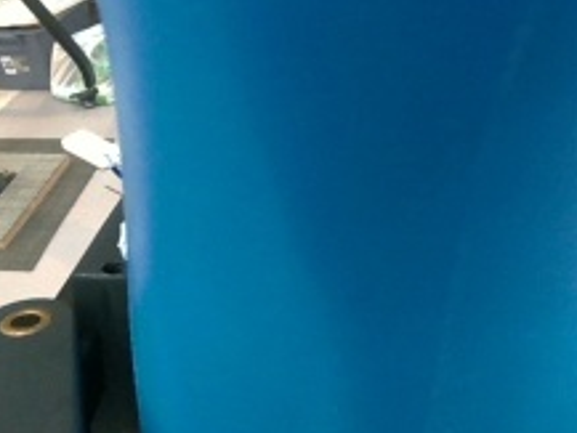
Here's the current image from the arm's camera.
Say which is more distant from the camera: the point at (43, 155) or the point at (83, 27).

The point at (83, 27).

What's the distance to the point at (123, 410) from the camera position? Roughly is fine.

Roughly 3 in.

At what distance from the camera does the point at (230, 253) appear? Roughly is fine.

Roughly 2 in.

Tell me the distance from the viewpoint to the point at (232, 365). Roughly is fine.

Roughly 2 in.

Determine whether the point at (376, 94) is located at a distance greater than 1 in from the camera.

Yes.

